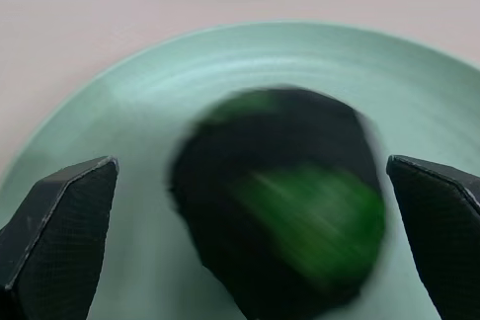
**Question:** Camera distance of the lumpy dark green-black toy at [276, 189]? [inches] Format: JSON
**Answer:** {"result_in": 3}

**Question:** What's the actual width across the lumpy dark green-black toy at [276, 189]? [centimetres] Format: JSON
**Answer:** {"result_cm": 5}

